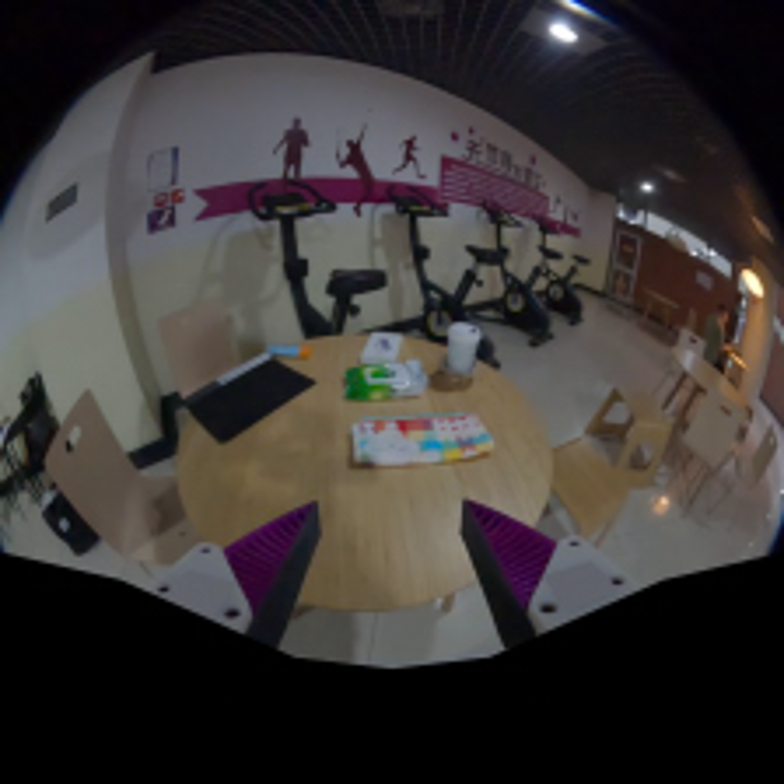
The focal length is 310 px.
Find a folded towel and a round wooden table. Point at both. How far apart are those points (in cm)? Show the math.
Folded towel: at (421, 442), depth ≈ 63.1 cm
Round wooden table: at (299, 491), depth ≈ 52.7 cm
Gap in the image plane ≈ 24.6 cm
Depth gap = 63.1 − 52.7 = 10.4 cm
Distance = √(gap in the image plane² + depth gap²) = √(24.6² + 10.4²) = 26.7 cm
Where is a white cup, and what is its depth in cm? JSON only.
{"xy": [463, 348], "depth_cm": 79.5}
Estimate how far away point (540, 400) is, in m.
2.276
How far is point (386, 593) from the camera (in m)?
0.375
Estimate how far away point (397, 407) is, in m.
0.757
